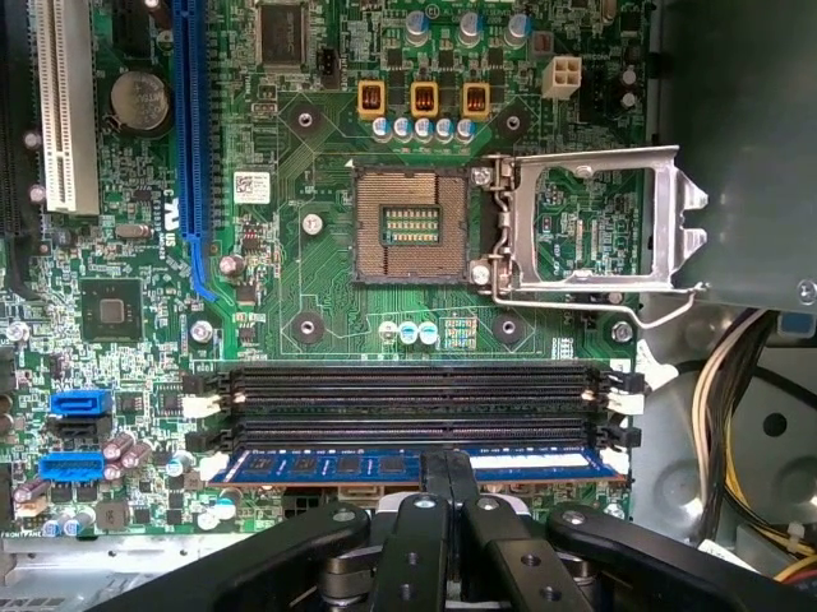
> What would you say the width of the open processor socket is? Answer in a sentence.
For the open processor socket, the width is 4.0 cm.
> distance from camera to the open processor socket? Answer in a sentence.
The range from the camera to the open processor socket is 18.5 cm.
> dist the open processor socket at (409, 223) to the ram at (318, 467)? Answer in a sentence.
In the real scene, the open processor socket and the ram are separated by 9.2 cm, point to point.
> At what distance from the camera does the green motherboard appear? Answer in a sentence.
Measured from the camera, the green motherboard is 18.7 cm away.
